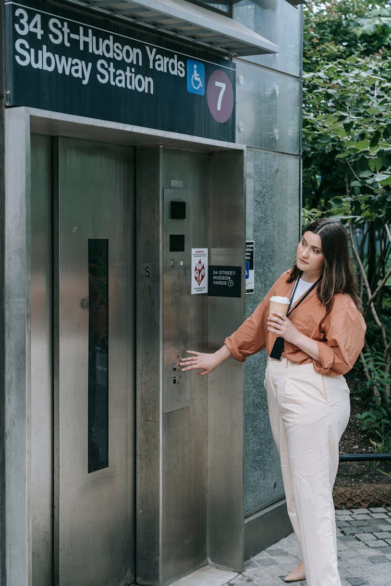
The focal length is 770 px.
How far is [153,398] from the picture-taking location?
4.25m

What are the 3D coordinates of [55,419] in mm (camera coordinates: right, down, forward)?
(-688, 620, 3756)

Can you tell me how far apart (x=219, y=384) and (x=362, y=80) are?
3505 millimetres

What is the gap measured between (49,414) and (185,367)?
0.91m

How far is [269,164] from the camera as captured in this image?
194 inches

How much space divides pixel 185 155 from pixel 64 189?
0.91m

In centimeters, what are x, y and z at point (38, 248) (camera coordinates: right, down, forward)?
(-75, -21, 366)

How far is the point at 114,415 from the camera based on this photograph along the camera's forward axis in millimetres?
4160

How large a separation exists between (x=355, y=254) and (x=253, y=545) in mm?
3502

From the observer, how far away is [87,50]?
10.9 ft

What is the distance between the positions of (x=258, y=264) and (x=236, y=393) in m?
0.85

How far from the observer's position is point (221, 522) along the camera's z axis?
465 cm

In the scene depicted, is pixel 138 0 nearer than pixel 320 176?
Yes

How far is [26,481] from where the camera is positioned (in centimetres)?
300

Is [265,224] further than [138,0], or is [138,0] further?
[265,224]

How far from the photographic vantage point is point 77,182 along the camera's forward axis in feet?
12.6

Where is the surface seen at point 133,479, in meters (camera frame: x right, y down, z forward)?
(-0.35, 1.05, 4.33)

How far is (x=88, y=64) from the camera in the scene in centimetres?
335

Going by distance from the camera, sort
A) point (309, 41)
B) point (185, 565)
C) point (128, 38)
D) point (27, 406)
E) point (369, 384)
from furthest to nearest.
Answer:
1. point (309, 41)
2. point (369, 384)
3. point (185, 565)
4. point (128, 38)
5. point (27, 406)

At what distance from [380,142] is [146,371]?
8.56 ft

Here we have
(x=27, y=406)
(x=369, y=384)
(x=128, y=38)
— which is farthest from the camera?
(x=369, y=384)

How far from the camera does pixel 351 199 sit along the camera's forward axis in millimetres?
6020
